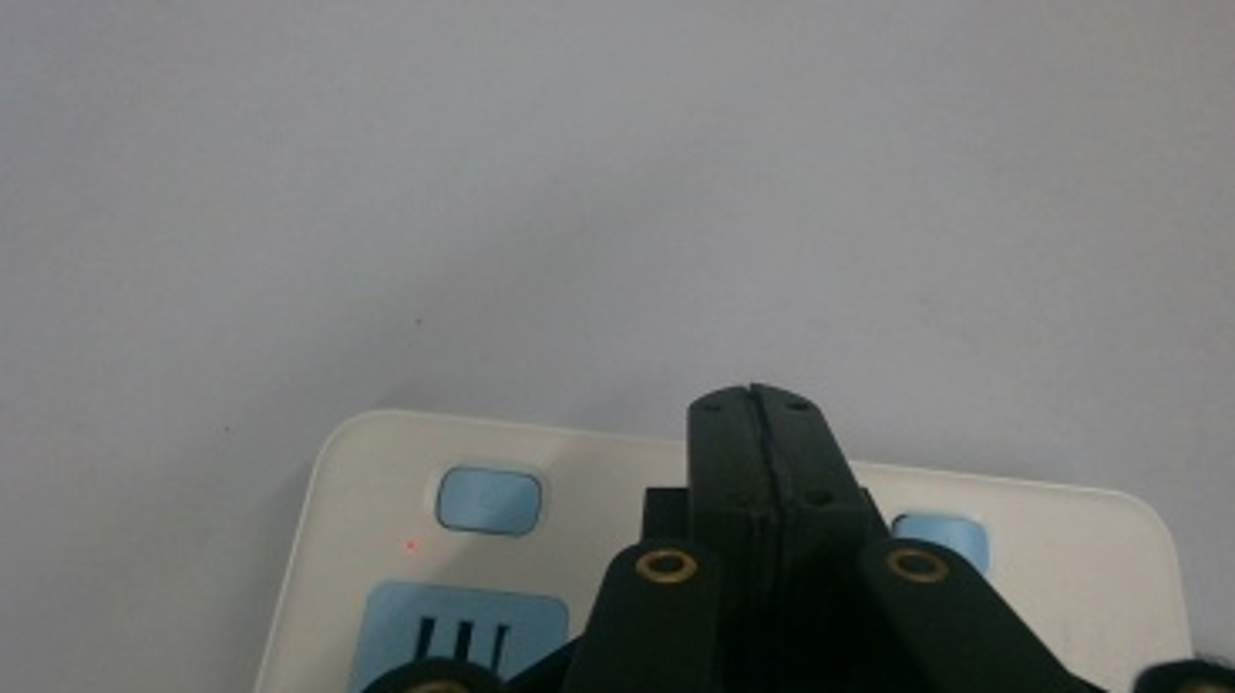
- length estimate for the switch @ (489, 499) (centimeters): 2
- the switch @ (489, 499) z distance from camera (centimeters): 14
